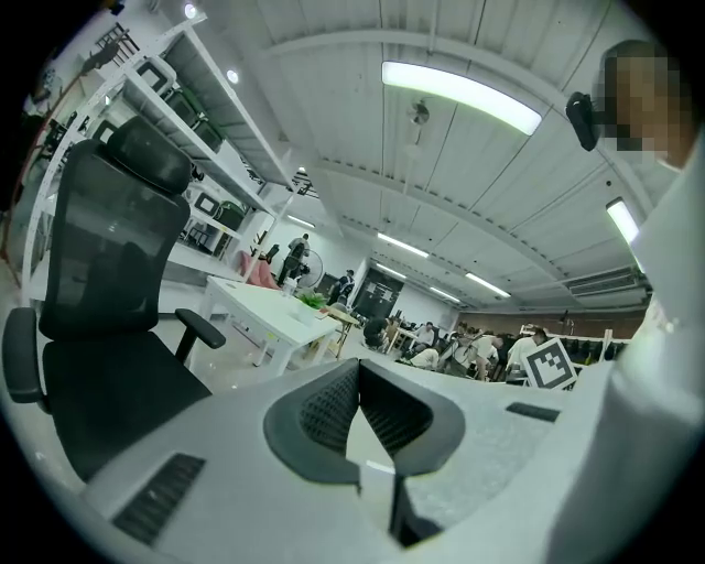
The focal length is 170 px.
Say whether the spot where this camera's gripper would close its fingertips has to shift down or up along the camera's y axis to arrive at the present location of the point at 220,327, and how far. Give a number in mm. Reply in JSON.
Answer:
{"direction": "down", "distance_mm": 504}

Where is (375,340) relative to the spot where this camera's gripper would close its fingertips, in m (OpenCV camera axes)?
(0.446, 1.416, 3.634)

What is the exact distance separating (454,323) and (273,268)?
6470mm

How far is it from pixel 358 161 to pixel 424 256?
2261 mm

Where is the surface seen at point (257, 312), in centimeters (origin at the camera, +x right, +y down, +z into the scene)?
(-41.6, 14.3, 63.5)

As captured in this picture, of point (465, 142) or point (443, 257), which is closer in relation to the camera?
point (465, 142)

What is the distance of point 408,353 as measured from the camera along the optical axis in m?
3.95

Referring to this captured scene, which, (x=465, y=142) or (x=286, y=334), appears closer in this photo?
(x=286, y=334)

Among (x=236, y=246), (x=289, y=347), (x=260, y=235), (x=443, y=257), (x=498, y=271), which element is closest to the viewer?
(x=289, y=347)

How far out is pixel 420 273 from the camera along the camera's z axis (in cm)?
526.3

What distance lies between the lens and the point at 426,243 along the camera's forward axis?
380.2cm

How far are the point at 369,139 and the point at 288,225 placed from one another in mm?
4510

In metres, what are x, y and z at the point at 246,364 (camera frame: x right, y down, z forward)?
(-0.997, 0.782, 1.256)

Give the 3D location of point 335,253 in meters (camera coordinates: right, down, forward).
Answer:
(-0.632, -0.769, 5.111)

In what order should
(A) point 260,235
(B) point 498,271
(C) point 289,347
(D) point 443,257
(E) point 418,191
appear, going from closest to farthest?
(C) point 289,347 < (E) point 418,191 < (B) point 498,271 < (D) point 443,257 < (A) point 260,235

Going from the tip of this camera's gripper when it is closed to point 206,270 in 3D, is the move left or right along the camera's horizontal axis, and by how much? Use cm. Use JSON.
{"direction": "left", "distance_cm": 137.5}

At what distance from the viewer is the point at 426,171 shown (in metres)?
1.90

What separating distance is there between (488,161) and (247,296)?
2462 mm

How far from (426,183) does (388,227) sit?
1.89 metres

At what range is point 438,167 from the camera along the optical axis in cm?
175.1

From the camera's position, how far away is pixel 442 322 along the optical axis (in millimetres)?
5084

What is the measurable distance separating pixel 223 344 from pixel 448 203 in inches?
112.40

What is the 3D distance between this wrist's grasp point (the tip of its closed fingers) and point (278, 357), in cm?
60.7

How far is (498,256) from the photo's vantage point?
264.4 centimetres

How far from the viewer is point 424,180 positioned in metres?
2.06

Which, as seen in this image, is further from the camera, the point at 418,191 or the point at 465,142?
the point at 418,191

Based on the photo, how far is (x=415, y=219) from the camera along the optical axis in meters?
3.10
